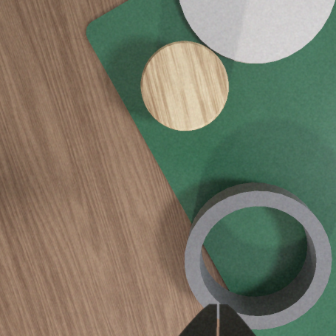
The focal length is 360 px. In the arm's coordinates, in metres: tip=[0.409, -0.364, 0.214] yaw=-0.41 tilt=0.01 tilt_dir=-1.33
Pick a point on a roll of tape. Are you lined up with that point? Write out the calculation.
Roll of tape: at (281, 300)
Spot straight below the gripper: (218, 217)
Error right in the image: about 0.045 m
Error up in the image: about -0.055 m
Image right, in the arm's axes = (cos(yaw), sin(yaw)) = (cos(-0.41), sin(-0.41)) = (0.917, -0.399)
Image up, in the arm's axes = (-sin(yaw), cos(yaw)) = (0.399, 0.917)
Move = error right * image right + error up * image up = 0.045 * (0.917, -0.399) + (-0.055) * (0.399, 0.917) = (0.019, -0.068) m
Goal = tip + move = (0.409, -0.364) + (0.019, -0.068) = (0.428, -0.432) m
Distance to move = sqrt(0.019^2 + (-0.068)^2) = 0.071 m
Lined up (within 0.02 m)? 0.071 >= 0.02, so no
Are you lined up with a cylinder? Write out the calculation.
Cylinder: at (185, 85)
Spot straight below the gripper: (218, 217)
Error right in the image: about -0.020 m
Error up in the image: about 0.091 m
Image right, in the arm's axes = (cos(yaw), sin(yaw)) = (cos(-0.41), sin(-0.41)) = (0.917, -0.399)
Image up, in the arm's axes = (-sin(yaw), cos(yaw)) = (0.399, 0.917)
Move = error right * image right + error up * image up = -0.020 * (0.917, -0.399) + 0.091 * (0.399, 0.917) = (0.018, 0.091) m
Goal = tip + move = (0.409, -0.364) + (0.018, 0.091) = (0.427, -0.273) m
Distance to move = sqrt(0.018^2 + 0.091^2) = 0.093 m
Lined up (within 0.02 m)? 0.093 >= 0.02, so no
